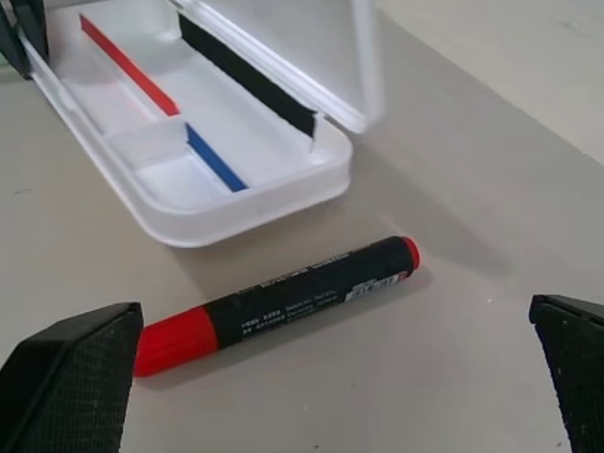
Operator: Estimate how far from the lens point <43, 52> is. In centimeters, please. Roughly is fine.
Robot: ~32 centimeters
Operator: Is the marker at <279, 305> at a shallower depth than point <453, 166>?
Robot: Yes
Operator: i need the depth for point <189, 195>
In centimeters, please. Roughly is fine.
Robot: ~27 centimeters
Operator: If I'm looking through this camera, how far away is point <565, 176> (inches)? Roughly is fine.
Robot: ~12 inches
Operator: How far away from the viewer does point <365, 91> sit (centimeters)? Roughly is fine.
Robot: ~22 centimeters
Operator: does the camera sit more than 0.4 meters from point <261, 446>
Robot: No
